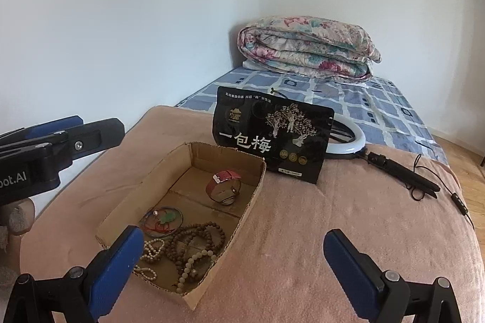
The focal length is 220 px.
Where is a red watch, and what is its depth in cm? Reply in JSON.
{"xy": [223, 189], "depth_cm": 34.0}
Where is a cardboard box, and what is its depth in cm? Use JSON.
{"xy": [177, 182], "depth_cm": 40.7}
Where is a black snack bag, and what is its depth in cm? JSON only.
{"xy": [287, 133], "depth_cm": 39.2}
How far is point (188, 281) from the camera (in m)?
0.25
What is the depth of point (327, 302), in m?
0.23
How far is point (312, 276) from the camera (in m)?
0.26
